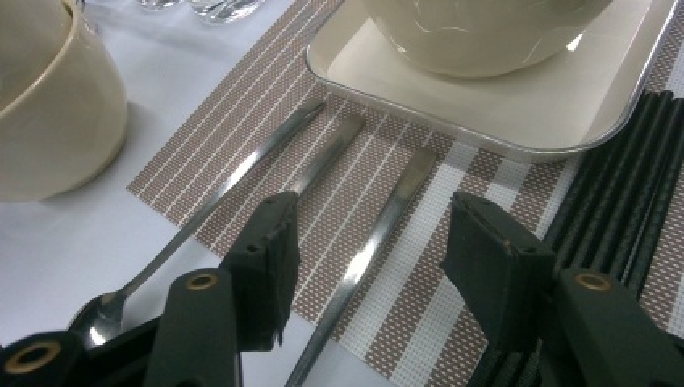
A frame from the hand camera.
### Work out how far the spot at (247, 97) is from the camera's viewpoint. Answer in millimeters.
211

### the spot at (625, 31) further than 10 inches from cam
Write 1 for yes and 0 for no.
0

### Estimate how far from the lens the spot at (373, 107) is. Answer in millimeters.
177

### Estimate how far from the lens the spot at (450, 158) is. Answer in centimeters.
15.9

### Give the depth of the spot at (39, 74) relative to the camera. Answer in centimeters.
15.3

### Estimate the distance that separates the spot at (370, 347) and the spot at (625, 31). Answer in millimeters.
187

